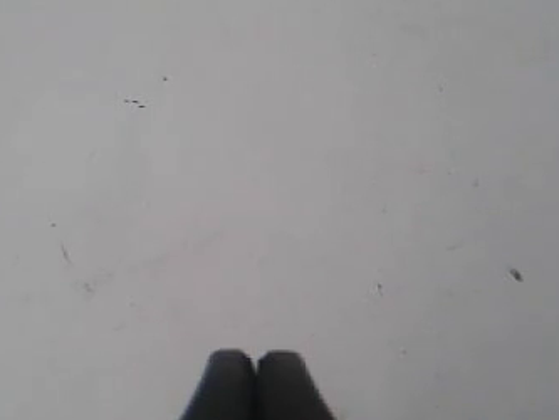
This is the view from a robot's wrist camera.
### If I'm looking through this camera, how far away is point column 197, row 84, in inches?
The depth is 12.0 inches.

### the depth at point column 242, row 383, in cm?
About 10.4 centimetres.

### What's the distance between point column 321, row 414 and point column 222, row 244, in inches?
roughly 6.6 inches

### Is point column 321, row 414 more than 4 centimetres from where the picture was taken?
Yes

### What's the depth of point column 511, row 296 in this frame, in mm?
Maybe 250 millimetres.

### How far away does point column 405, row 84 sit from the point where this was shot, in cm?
Close to 30.0 centimetres.

